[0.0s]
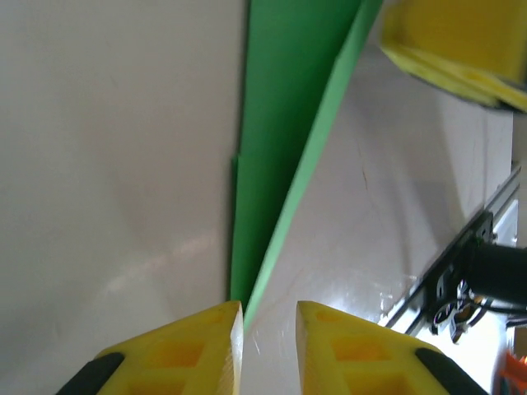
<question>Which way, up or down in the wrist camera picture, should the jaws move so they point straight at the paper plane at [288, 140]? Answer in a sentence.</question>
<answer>The gripper, to aim squarely at the paper plane at [288, 140], must move in the image up.</answer>
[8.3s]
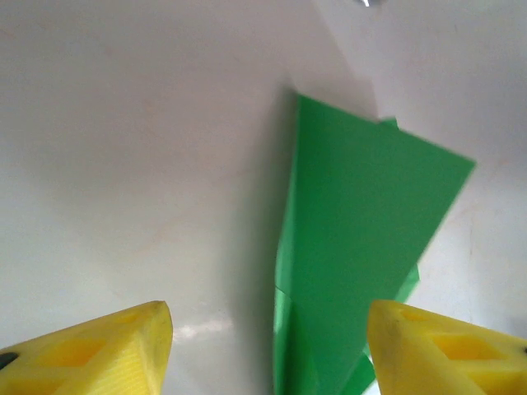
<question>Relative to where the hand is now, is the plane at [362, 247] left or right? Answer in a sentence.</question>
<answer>Aligning the TCP with the plane at [362, 247] requires a shift to the right.</answer>
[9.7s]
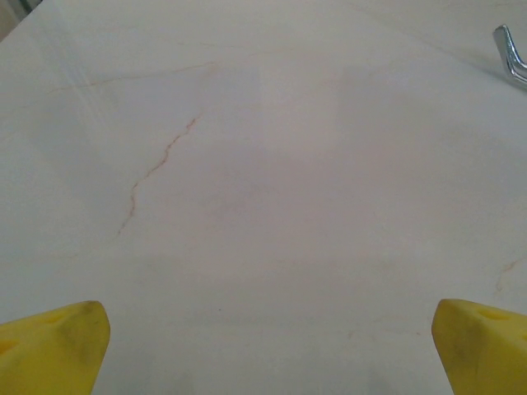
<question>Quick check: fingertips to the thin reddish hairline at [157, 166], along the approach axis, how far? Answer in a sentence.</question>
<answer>The gripper's remaining advance to be level with the thin reddish hairline at [157, 166] is 117 mm.</answer>
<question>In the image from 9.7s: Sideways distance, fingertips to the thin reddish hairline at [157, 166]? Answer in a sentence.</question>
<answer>The left-right offset of the thin reddish hairline at [157, 166] with respect to the end effector is 67 mm to the left.</answer>
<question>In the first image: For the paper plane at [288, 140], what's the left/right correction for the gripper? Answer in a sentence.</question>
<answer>Relative to the jaws, the side-to-side position of the paper plane at [288, 140] is 10 mm to the right.</answer>
